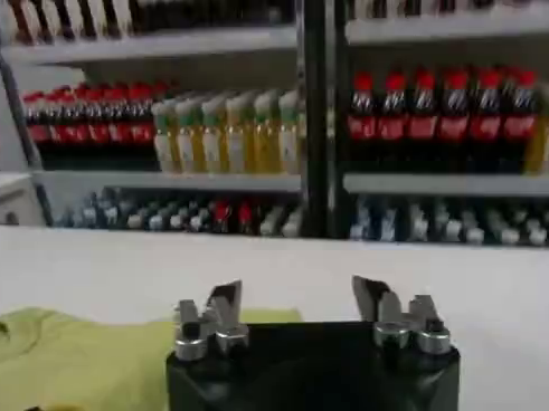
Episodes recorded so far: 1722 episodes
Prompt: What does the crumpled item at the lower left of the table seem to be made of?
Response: Fabric

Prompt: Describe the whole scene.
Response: A gripper is held over a white surface, with a crumpled piece of material lying at the lower left. Behind the surface, shelves are stocked with rows of bottled drinks, and the background is slightly blurry.

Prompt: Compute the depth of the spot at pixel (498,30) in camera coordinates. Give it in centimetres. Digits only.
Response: 78.0

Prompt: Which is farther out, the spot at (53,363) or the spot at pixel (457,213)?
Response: spot at pixel (457,213)

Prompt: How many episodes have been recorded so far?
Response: 1722 episodes

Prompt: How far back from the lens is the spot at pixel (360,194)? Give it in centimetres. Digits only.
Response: 109.9

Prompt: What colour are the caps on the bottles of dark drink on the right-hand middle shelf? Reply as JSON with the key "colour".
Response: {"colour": "red"}

